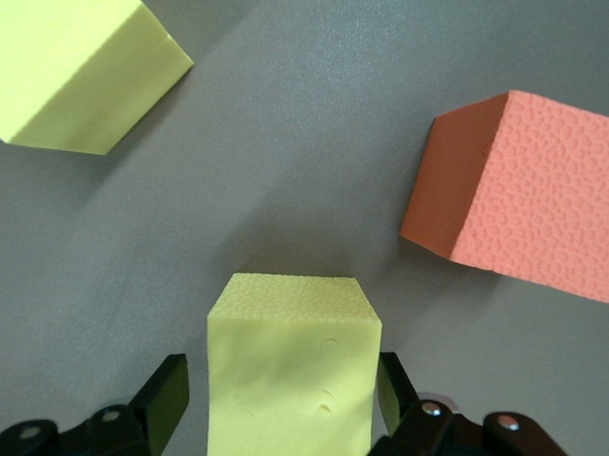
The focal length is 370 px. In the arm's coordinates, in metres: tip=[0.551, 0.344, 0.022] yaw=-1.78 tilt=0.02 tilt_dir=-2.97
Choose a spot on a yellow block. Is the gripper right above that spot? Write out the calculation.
Yellow block: at (290, 365)
Going straight down, the gripper lands at: (282, 363)
Error right in the picture ≈ 0.005 m
Error up in the picture ≈ 0.017 m
Picture right, in the arm's axes = (cos(yaw), sin(yaw)) = (cos(-1.78), sin(-1.78)) = (-0.208, -0.978)
Picture up, in the arm's axes = (-sin(yaw), cos(yaw)) = (0.978, -0.208)
Move = error right · picture right + error up · picture up = 0.005 · (-0.208, -0.978) + 0.017 · (0.978, -0.208) = (0.016, -0.008) m
New position = tip + move = (0.551, 0.344) + (0.016, -0.008) = (0.567, 0.336) m
Length of the move = √(0.016² + (-0.008)²) = 0.018 m
Lined up (within 0.02 m)? 0.018 < 0.02, so yes
